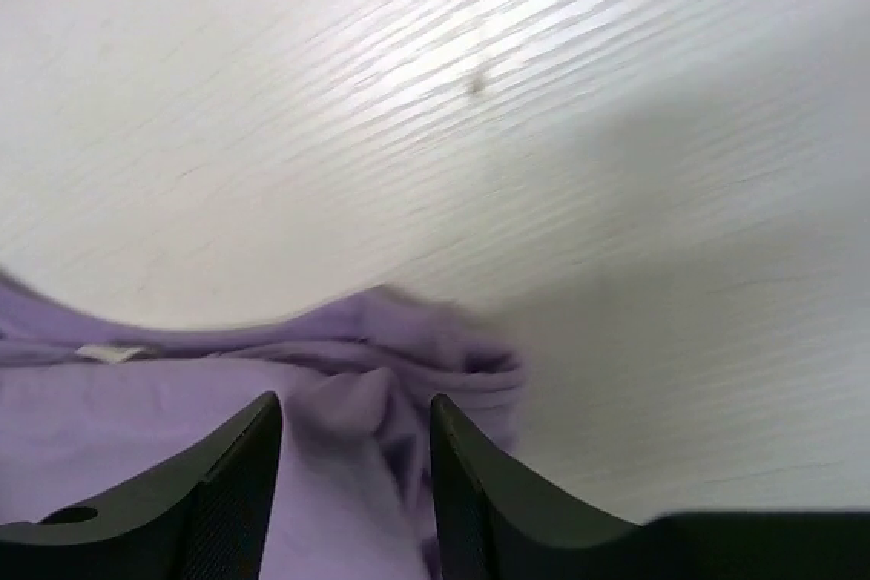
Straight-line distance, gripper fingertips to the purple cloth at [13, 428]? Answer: That's about 15.3 centimetres.
